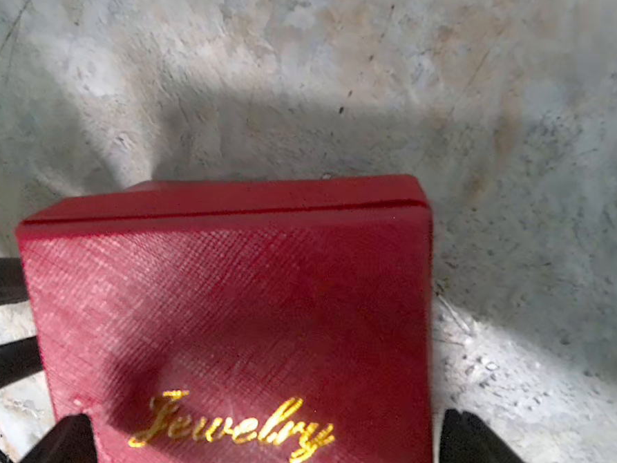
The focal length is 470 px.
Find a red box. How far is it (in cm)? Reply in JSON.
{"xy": [220, 300], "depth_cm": 8.9}
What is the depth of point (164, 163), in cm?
14.4
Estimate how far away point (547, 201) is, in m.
0.107
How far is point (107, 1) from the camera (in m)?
0.139
